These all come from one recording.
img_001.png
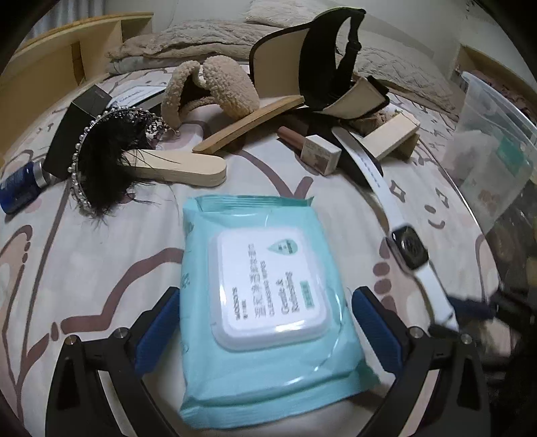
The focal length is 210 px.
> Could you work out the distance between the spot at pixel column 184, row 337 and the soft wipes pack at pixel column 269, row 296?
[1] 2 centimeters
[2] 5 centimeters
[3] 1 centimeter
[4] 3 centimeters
[2] 5 centimeters
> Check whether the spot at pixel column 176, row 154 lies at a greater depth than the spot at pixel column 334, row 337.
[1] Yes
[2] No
[1] Yes
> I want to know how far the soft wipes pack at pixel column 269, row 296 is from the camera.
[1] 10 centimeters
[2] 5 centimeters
[1] 10 centimeters
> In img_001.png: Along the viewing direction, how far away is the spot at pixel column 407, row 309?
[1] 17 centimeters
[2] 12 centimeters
[2] 12 centimeters
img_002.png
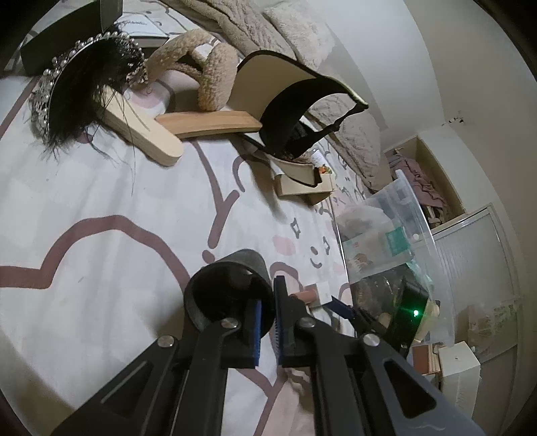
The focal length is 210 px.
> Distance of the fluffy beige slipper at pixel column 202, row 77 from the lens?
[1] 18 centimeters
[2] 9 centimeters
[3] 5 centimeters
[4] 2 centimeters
[1] 18 centimeters
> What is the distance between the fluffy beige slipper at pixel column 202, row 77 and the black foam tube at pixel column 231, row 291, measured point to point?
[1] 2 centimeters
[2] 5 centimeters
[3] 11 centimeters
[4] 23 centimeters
[4] 23 centimeters
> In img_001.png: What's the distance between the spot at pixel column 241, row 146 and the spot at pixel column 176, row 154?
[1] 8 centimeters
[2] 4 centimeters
[1] 8 centimeters
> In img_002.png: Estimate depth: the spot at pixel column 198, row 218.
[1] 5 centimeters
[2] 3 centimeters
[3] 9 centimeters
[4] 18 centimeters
[4] 18 centimeters
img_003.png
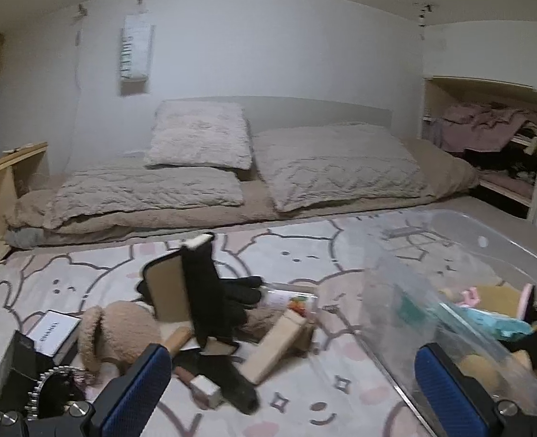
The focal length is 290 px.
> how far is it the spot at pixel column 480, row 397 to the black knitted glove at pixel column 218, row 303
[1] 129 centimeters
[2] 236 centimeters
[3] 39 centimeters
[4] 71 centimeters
[3] 39 centimeters
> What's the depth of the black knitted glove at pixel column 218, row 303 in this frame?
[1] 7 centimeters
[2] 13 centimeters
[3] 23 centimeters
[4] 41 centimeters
[4] 41 centimeters
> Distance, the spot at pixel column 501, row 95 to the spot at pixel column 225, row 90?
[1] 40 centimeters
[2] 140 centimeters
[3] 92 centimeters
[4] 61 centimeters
[2] 140 centimeters
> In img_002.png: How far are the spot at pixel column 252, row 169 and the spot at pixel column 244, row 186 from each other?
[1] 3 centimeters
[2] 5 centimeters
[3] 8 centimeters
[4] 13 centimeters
[2] 5 centimeters
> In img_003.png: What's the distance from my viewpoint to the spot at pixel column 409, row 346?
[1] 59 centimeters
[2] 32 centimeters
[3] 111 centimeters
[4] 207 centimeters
[2] 32 centimeters
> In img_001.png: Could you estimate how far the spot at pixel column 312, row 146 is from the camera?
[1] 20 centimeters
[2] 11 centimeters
[1] 20 centimeters
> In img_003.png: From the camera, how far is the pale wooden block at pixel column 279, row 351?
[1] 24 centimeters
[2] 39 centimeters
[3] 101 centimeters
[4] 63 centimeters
[2] 39 centimeters
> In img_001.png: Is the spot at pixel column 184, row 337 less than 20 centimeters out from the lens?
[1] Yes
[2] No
[1] Yes
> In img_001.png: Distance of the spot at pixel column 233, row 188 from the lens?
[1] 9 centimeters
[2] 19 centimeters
[2] 19 centimeters
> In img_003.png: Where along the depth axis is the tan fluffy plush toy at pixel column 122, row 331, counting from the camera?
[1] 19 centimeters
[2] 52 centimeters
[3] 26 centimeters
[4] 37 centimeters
[4] 37 centimeters
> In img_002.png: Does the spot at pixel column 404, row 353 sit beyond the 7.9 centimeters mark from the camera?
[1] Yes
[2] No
[1] Yes
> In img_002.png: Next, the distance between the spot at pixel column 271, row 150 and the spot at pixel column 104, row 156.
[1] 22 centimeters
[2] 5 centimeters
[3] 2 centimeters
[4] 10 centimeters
[1] 22 centimeters
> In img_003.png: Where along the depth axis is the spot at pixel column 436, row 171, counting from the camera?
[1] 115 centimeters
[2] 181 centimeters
[1] 115 centimeters
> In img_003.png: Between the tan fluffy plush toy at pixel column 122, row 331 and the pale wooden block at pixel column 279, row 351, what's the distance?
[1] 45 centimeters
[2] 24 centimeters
[2] 24 centimeters
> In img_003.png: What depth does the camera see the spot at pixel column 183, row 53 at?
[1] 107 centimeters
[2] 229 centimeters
[1] 107 centimeters
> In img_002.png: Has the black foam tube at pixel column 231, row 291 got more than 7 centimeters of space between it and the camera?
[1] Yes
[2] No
[1] Yes
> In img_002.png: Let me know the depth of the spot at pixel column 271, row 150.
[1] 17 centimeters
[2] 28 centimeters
[2] 28 centimeters
